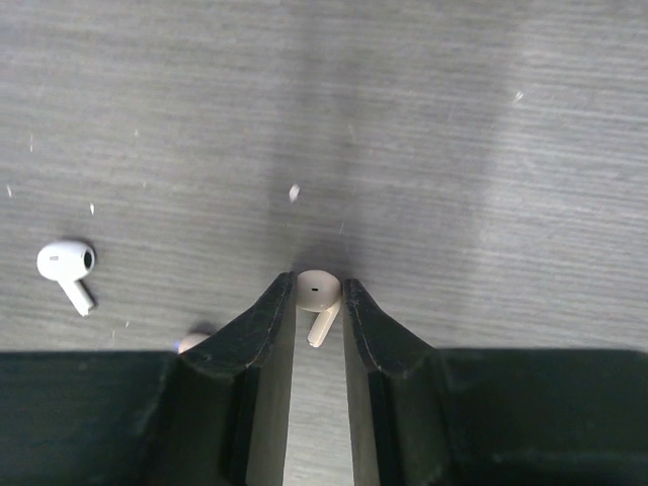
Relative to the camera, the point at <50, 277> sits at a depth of 14.8 cm.
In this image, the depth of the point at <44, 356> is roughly 3.3 cm.
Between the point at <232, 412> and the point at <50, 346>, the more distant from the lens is the point at <50, 346>.
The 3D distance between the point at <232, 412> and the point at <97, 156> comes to 13.2 cm.
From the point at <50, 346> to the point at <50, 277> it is 4.3 cm.
